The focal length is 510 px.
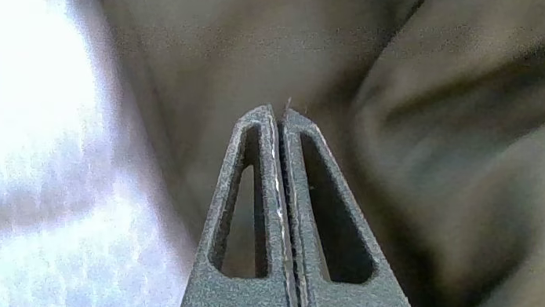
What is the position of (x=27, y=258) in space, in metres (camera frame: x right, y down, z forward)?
(-0.060, 0.025, 0.119)

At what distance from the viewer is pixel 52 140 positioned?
124 millimetres

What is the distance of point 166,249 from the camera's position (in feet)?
0.43

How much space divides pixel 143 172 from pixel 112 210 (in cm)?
1.3

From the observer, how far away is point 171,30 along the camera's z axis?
136 mm

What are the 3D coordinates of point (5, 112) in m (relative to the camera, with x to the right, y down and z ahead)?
(-0.066, -0.010, 0.121)

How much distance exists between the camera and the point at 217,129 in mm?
136

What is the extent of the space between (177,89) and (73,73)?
1.08 inches

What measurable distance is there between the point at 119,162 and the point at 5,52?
0.04 m

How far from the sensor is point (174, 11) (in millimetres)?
137

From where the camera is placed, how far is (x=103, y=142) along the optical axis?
12.9cm

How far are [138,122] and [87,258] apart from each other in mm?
37

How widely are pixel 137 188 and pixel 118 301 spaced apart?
1.13 inches

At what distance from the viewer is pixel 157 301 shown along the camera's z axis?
0.427 ft

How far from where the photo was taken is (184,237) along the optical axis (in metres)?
0.14

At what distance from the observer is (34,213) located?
12.1cm

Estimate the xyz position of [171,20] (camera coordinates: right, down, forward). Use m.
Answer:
(-0.028, -0.036, 0.137)
